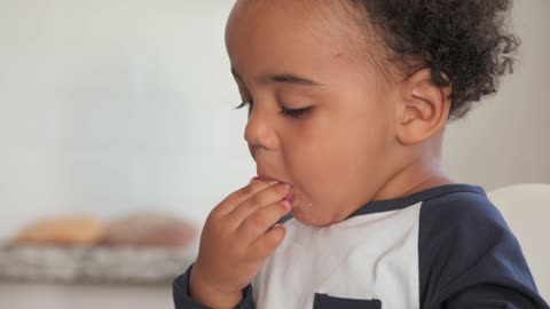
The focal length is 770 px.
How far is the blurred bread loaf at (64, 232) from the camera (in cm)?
251.8
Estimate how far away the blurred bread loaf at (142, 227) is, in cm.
254.9
